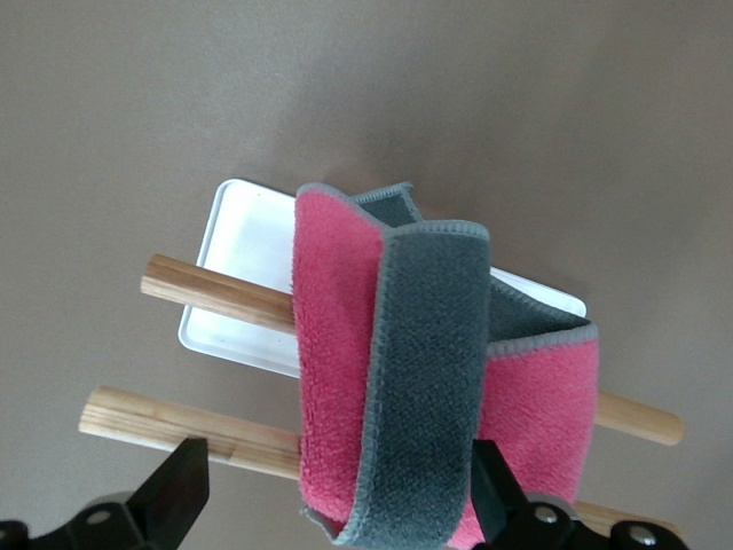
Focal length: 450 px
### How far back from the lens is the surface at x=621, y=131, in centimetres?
26.6

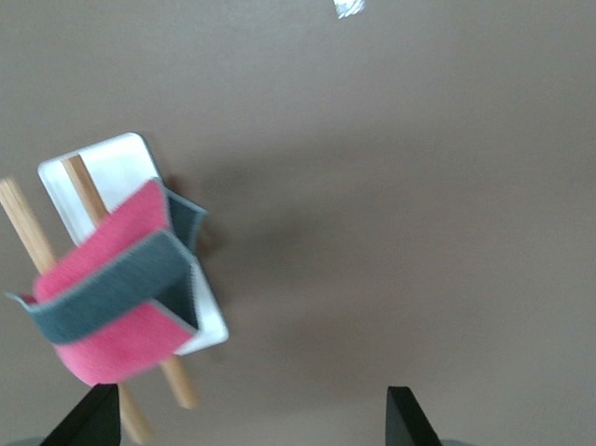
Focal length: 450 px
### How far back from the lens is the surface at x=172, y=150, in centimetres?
43.7

